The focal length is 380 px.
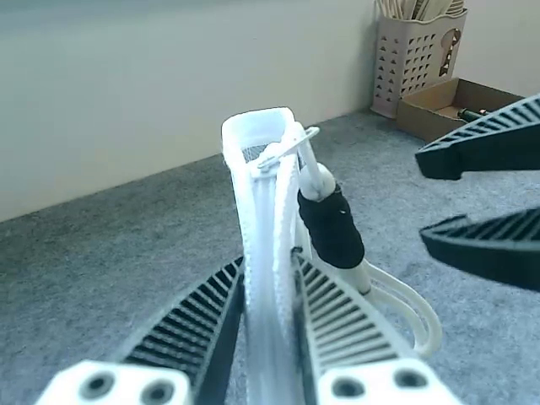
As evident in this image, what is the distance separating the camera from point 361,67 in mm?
720

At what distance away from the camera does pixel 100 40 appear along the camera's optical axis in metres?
0.472

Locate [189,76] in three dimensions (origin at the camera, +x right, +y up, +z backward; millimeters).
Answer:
(-114, 180, -551)

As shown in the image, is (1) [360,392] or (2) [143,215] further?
(2) [143,215]

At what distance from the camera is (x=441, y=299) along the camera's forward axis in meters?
0.377

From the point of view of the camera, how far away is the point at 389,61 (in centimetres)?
71.5

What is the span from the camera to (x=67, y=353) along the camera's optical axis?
340mm

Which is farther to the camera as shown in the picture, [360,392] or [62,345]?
[62,345]

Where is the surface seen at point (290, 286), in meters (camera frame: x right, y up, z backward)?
(0.007, -0.028, -0.123)

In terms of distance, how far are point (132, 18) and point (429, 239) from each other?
48.7cm

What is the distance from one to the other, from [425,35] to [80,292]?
66.3 cm

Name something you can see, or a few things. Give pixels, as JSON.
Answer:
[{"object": "upright pouch", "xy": [257, 161]}]

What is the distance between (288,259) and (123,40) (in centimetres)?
46.2

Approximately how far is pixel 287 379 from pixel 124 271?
35.0 cm

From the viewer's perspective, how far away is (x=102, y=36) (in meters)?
0.472

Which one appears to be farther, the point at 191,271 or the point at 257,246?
the point at 191,271

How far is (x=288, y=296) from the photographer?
0.121 meters

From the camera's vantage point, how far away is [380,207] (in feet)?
1.637
